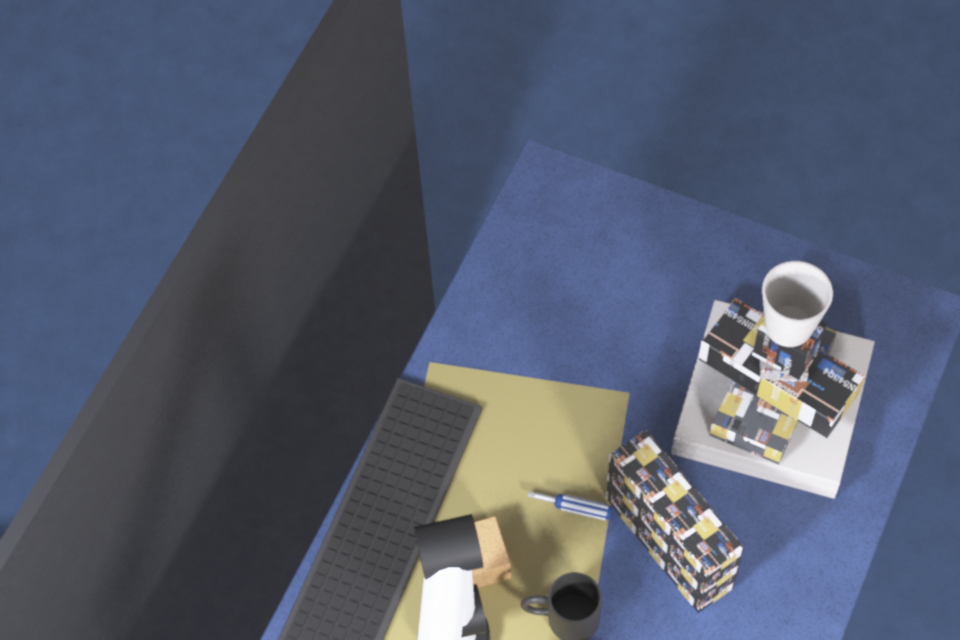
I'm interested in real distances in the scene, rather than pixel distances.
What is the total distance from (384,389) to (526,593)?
3.149 ft

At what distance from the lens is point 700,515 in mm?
2338

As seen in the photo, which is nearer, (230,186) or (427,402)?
(230,186)

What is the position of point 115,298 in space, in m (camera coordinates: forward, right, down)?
(3.629, -0.725, -0.043)

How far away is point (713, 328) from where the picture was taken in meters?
2.473

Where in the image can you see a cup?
(794,301)

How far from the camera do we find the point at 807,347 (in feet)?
7.698

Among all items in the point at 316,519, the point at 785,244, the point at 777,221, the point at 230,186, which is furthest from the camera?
the point at 777,221

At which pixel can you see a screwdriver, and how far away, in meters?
(577, 505), 2.492 meters

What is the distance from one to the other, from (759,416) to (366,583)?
1.890ft

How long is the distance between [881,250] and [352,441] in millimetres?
1140

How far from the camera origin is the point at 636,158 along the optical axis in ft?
12.291

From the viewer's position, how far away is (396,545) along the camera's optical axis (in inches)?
97.50

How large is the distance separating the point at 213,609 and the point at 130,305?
3.034 feet

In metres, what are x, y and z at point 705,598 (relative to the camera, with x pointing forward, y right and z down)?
(2.396, 0.296, 0.366)

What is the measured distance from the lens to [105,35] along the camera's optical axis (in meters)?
3.940

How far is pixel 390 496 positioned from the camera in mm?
2511

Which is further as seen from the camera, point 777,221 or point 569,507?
point 777,221

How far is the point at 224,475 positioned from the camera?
2698 mm
